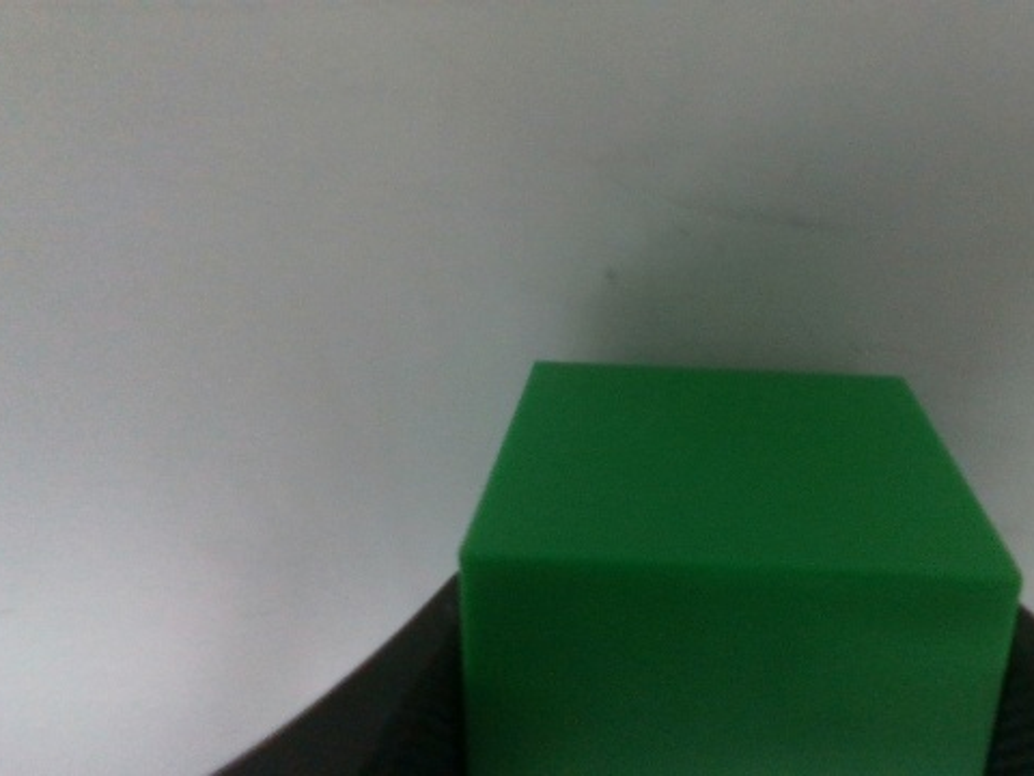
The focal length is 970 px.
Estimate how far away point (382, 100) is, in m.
0.121
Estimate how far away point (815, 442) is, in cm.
11.3
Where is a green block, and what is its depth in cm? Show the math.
Location: (742, 580)
Edge pixels: (462, 569), (1015, 569)
Apparent span = 1015 - 462 = 553 px
Physical span ~ 5.2 cm
Distance = focal length * physical span / apparent span = 970 * 5.2 / 553 = 9.1 cm
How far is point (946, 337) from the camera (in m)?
0.132
